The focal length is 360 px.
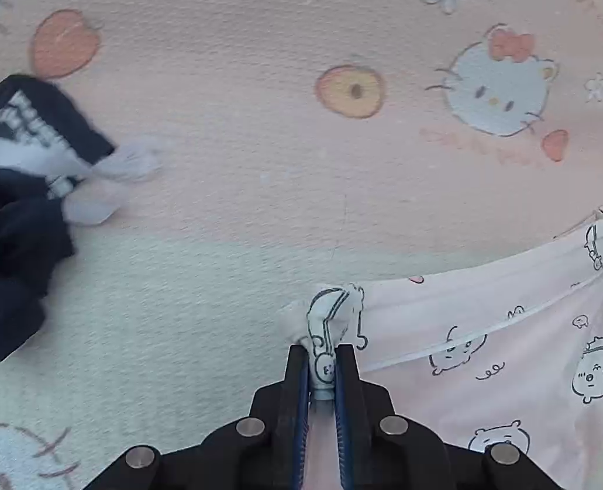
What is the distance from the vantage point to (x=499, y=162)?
37.1 centimetres

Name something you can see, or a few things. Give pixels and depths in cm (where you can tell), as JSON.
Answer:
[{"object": "pink cartoon-cat bedspread", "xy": [268, 49]}, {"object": "pink garment", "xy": [500, 344], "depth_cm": 15.6}]

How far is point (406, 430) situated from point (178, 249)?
17.2 cm

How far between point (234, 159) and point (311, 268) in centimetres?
9.7

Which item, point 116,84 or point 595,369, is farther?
point 116,84

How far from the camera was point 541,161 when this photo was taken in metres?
0.404

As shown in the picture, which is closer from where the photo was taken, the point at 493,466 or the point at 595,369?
the point at 493,466

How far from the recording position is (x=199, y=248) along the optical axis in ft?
0.705

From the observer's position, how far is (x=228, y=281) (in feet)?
0.689

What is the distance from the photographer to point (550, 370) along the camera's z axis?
6.30 inches

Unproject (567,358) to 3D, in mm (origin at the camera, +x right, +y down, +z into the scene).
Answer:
(157, 66, 163)

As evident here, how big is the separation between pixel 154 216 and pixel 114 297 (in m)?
0.058

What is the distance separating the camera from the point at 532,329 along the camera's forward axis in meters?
0.163

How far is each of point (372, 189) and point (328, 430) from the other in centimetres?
20.0

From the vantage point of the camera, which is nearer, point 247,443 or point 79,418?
point 247,443

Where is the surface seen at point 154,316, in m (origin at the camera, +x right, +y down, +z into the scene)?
(-0.083, 0.039, 0.187)

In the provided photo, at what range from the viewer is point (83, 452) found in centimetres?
13.8

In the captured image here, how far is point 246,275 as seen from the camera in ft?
0.706
